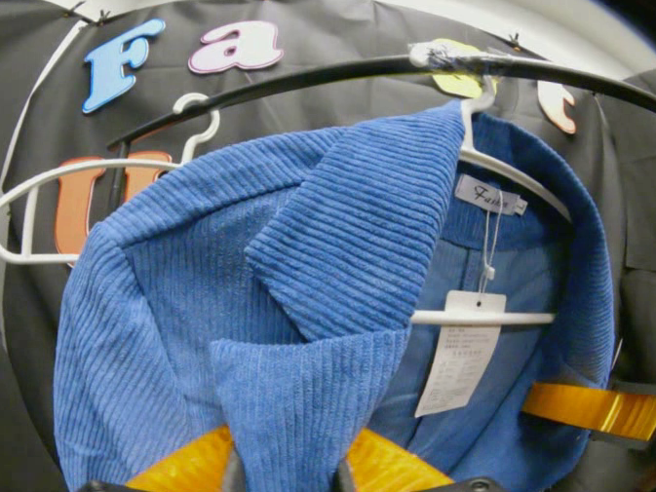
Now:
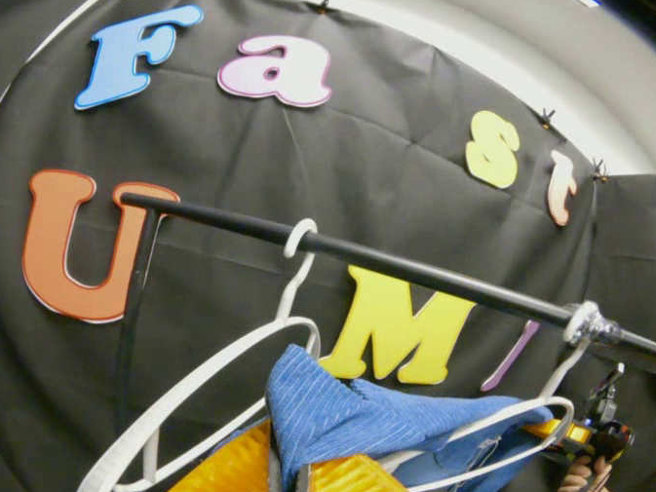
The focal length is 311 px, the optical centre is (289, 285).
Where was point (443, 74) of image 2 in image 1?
[387, 18]
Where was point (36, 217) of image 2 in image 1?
[63, 197]
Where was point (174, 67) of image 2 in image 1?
[153, 65]
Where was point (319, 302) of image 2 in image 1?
hidden
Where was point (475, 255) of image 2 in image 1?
hidden
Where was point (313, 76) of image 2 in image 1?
[265, 44]
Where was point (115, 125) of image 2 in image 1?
[117, 117]
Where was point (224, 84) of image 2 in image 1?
[194, 68]
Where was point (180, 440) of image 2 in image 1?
hidden
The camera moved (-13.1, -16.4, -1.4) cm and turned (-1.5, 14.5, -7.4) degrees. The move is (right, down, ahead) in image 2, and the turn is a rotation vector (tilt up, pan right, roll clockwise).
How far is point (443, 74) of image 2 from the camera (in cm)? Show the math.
Same point in image 1: (387, 18)
Lens distortion: too large to triangulate
Depth by eye: about 48.3 cm
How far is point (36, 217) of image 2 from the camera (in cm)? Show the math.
Same point in image 1: (63, 197)
Lens distortion: too large to triangulate
Depth by eye: about 38.3 cm
